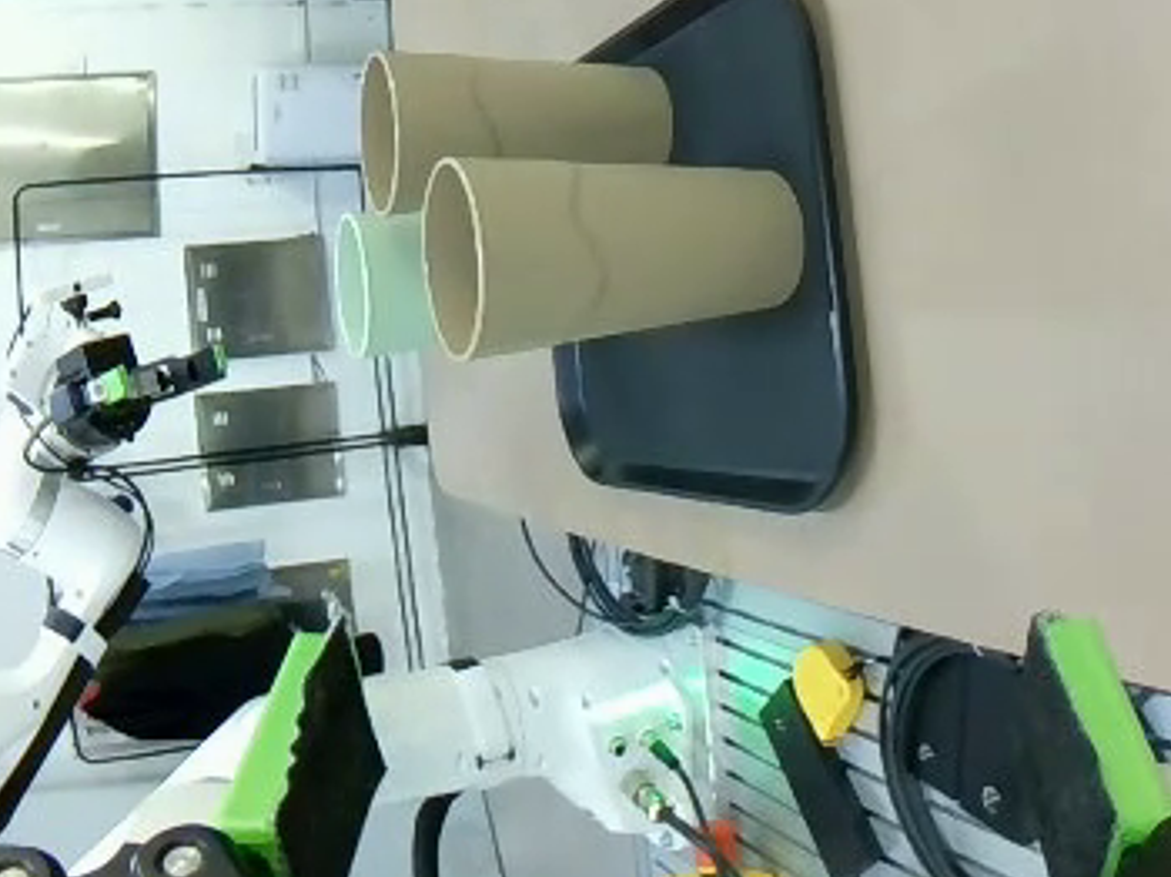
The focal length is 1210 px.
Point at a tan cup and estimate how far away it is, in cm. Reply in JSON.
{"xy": [436, 108], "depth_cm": 58.3}
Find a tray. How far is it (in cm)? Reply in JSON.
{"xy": [724, 410], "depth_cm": 62.2}
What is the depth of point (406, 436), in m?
4.404
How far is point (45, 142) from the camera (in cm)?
382.0
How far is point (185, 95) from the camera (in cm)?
407.4
